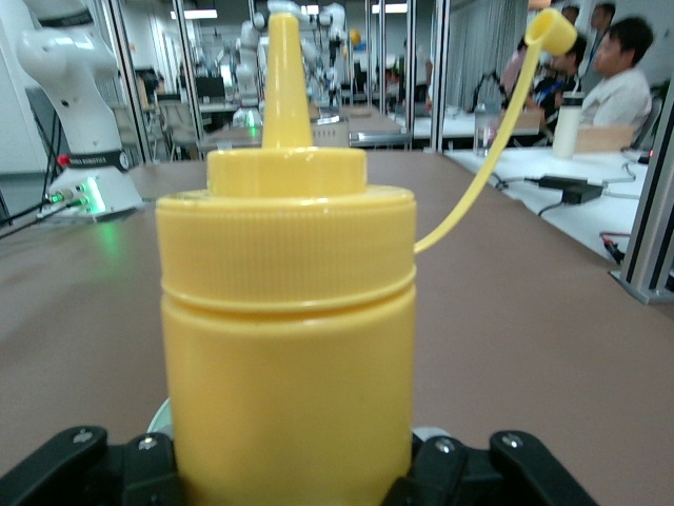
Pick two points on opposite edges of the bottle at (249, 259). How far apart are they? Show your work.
Real size: about 5.1 cm
Endpoints: (160, 259), (414, 259)
Size in pixels = 414 - 160 = 254 px
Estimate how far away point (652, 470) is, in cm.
30.7
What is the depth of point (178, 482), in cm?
9.2
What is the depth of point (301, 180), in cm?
7.8
